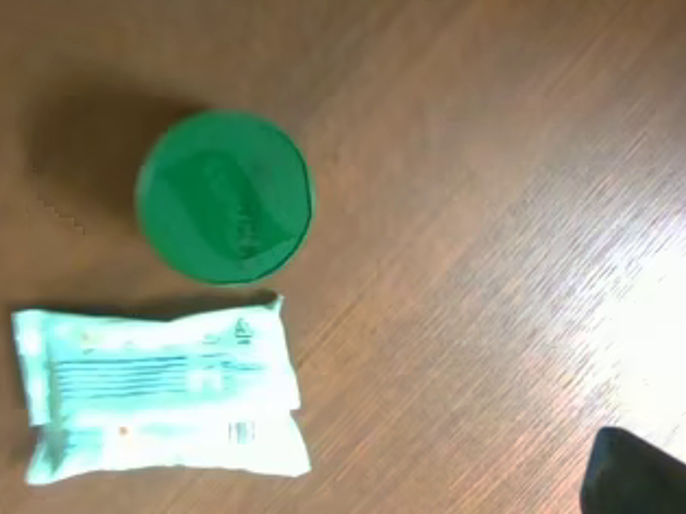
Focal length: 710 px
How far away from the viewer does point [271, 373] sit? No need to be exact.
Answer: From the viewpoint of this photo, point [271, 373] is 336 mm away.
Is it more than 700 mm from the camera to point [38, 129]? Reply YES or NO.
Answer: NO.
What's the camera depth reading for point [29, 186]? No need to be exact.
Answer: The camera depth at point [29, 186] is 322 mm.
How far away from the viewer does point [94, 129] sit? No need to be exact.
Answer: The range from the camera to point [94, 129] is 322 mm.
